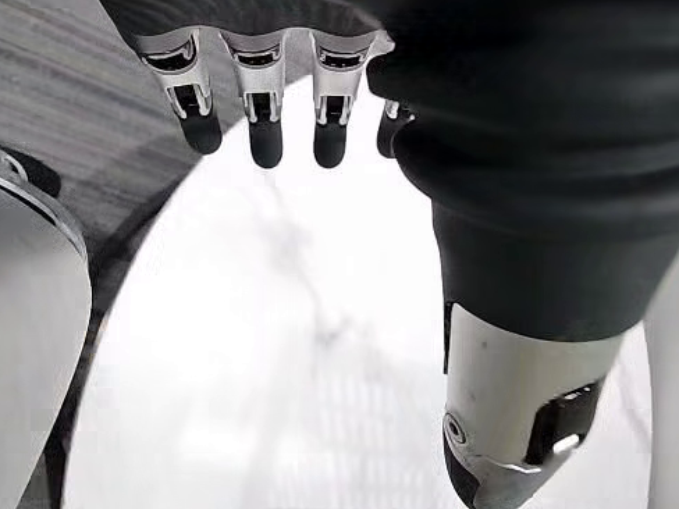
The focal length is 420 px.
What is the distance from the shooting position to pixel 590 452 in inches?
19.28

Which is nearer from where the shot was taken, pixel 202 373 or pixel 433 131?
pixel 433 131

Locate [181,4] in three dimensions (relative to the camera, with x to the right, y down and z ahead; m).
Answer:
(-0.032, -0.051, 0.086)

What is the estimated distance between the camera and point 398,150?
7.3cm

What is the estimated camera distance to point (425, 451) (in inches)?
15.06

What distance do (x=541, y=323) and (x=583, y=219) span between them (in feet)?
0.069

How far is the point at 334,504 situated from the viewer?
1.070ft

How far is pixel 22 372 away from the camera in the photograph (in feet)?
0.428

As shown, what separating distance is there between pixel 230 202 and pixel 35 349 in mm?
170

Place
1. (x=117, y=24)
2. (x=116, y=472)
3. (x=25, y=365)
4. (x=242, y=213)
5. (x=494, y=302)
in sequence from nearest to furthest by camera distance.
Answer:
1. (x=494, y=302)
2. (x=117, y=24)
3. (x=25, y=365)
4. (x=116, y=472)
5. (x=242, y=213)

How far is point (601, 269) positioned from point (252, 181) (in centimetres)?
26.5

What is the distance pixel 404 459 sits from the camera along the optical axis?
0.369m

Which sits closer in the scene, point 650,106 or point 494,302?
point 650,106

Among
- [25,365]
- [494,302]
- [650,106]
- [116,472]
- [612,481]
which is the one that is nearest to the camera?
[650,106]

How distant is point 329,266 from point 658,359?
471 mm

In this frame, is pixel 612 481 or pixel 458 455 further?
pixel 612 481

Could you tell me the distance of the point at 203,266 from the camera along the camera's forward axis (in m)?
0.278

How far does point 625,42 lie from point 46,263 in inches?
7.79

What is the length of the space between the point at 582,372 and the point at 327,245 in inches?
10.59

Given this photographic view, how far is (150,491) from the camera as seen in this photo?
0.246 meters

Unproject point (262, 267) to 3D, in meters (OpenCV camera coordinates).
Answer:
(-0.057, 0.010, 0.304)

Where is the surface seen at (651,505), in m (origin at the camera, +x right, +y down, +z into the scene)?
(0.374, 0.302, 0.525)

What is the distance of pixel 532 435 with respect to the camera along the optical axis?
86mm
